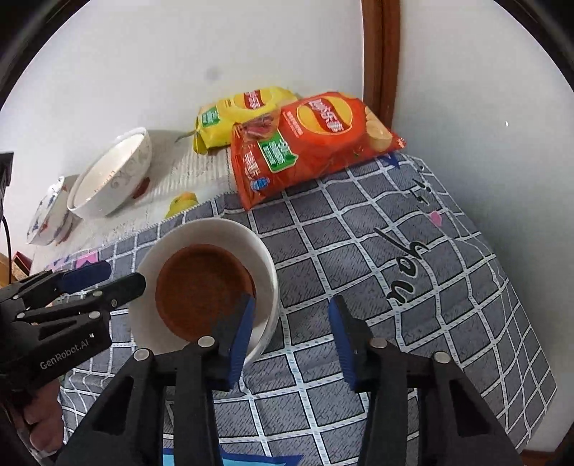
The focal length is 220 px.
Along the viewing direction, how far away is point (x=274, y=372)?
[A] 14.2 cm
[B] 9.9 cm
[C] 6.8 cm
Answer:
A
Between point (x=380, y=175) and point (x=162, y=329), which is further from where the shot was taken?
[A] point (x=380, y=175)
[B] point (x=162, y=329)
Answer:
A
Does point (x=413, y=323) appear deeper in the image than point (x=305, y=215)?
[A] Yes
[B] No
Answer:
B
For this image, is the camera closer to point (x=178, y=324) or not, when compared with point (x=446, y=200)?
[A] Yes
[B] No
Answer:
A
Point (x=274, y=372) to point (x=413, y=323), how far?
[A] 23.0 cm
[B] 11.6 cm
Answer:
B
Find the distance between point (x=446, y=200) and point (x=380, y=175).
[A] 7.9 cm
[B] 11.1 cm
Answer:
B
Tell me how far it is between point (x=178, y=324) and point (x=305, y=215).
[A] 26.3 cm
[B] 15.8 cm
Answer:
B
